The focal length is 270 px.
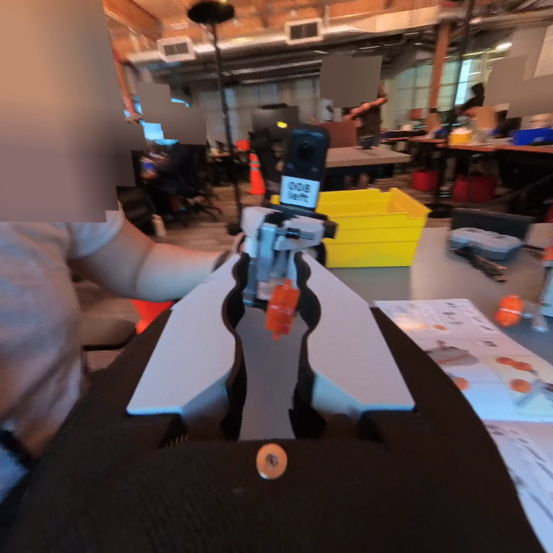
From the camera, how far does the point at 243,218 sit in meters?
0.211

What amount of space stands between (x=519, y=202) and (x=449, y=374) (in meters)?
3.255

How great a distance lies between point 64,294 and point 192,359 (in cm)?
30.7

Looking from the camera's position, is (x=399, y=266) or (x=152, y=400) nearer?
(x=152, y=400)

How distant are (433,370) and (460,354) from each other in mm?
251

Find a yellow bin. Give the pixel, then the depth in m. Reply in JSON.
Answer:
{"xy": [371, 231], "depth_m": 0.445}

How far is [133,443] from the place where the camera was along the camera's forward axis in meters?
0.056

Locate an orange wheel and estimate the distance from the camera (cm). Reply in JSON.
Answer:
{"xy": [507, 309], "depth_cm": 30.1}

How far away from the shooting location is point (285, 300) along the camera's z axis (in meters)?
0.151

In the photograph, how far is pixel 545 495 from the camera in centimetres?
16.9

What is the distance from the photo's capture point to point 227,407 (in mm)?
73

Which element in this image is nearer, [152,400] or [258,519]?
[258,519]

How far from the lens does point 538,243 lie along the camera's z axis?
0.512m

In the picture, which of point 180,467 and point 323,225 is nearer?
point 180,467

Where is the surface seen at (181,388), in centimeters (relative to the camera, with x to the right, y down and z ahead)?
(-2.4, 2.8, 6.7)

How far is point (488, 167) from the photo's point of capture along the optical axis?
3.128 meters

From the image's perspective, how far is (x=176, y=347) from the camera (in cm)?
7.9

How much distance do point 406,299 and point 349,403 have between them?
362mm

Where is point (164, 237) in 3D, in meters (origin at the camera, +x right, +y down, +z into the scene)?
(-1.335, -0.460, 3.139)
